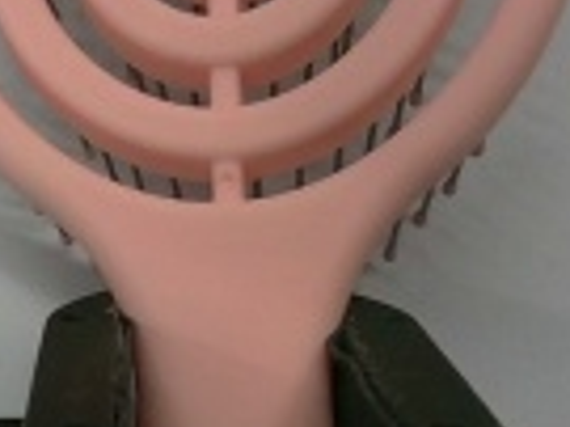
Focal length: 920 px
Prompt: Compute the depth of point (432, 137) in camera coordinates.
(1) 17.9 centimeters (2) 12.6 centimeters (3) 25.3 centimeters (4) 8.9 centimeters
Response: 4

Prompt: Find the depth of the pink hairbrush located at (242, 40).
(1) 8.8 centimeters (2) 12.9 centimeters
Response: 1

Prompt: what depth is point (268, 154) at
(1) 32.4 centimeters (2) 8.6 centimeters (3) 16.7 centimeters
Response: 2

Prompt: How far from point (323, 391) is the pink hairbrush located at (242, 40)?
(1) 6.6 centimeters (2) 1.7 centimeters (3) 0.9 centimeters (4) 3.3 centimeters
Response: 4

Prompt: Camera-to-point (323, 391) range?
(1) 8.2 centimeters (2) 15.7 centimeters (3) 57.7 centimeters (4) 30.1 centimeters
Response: 1

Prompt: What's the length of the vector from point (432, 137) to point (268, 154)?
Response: 1.5 centimeters.

